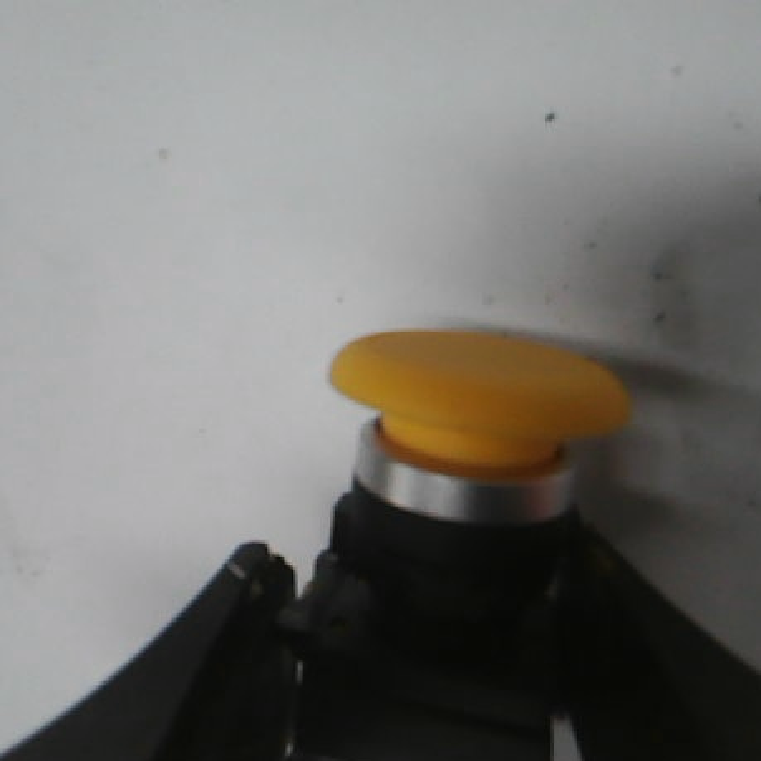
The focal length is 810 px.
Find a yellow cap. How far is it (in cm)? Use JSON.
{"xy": [465, 398], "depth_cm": 9.3}
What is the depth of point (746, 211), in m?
0.125
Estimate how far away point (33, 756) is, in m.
0.067
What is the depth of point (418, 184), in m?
0.137
